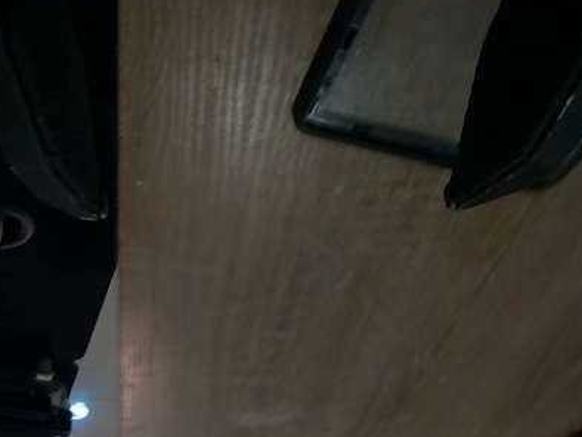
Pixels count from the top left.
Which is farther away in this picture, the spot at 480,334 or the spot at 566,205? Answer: the spot at 480,334
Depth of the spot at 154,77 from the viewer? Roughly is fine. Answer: 18 centimetres
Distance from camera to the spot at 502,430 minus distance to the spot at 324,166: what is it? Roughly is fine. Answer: 19 centimetres
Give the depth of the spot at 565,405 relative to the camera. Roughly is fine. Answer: 38 centimetres
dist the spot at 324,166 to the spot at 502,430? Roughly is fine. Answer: 28 centimetres
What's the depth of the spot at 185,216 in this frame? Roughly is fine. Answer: 22 centimetres
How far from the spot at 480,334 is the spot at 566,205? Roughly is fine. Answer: 9 centimetres
